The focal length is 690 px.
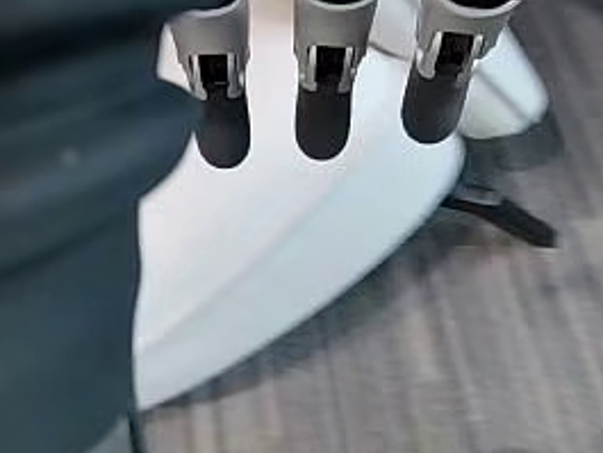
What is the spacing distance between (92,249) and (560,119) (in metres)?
0.717

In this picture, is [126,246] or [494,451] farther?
[494,451]

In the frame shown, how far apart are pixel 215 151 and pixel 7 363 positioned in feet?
0.341

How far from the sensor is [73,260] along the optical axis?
0.201 feet

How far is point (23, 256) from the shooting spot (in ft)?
0.185

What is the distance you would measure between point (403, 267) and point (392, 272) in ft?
0.050

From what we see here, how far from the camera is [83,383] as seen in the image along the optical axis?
0.068m

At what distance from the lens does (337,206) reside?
1.643ft

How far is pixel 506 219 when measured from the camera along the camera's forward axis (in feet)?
2.132

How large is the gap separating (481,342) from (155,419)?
0.505m

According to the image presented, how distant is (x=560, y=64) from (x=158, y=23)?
0.741 metres

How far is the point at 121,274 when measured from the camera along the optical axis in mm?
69

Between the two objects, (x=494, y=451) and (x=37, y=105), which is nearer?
(x=37, y=105)

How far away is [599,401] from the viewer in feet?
2.045

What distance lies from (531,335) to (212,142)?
589mm

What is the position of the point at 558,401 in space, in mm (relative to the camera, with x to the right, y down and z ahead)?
(237, 161, 647)

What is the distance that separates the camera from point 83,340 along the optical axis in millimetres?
66

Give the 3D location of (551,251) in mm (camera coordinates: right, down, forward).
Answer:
(247, 24, 684)

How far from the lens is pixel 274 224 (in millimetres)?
477

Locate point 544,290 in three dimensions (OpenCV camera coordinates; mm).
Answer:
(239, 62, 680)
